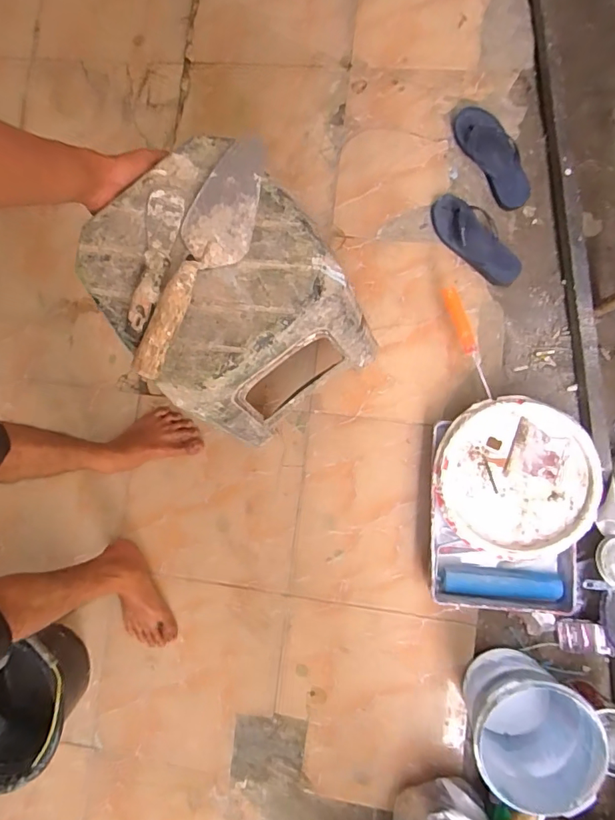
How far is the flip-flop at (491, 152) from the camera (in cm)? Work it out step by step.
Edges: (461, 108), (525, 204)
True size ≈ 24.5 cm
Apparent size = √((525 - 461)² + (204 - 108)²) = 115 px
Focal length ≈ 480 px
Distance = focal length · true size / apparent size = 480 · 24.5 / 115 = 102.3 cm
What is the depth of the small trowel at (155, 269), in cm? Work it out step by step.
Edges: (174, 190), (138, 335)
True size ≈ 18.0 cm
Apparent size = √((174 - 138)² + (335 - 190)²) = 149 px
Distance = focal length · true size / apparent size = 480 · 18.0 / 149 = 58.0 cm
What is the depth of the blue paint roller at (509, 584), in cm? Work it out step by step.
Edges: (441, 579), (564, 590)
True size ≈ 24.8 cm
Apparent size = √((564 - 441)² + (590 - 579)²) = 123 px
Distance = focal length · true size / apparent size = 480 · 24.8 / 123 = 96.8 cm
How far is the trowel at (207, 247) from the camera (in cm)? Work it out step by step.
Edges: (260, 144), (143, 380)
True size ≈ 31.0 cm
Apparent size = √((260 - 143)² + (380 - 144)²) = 263 px
Distance = focal length · true size / apparent size = 480 · 31.0 / 263 = 56.6 cm
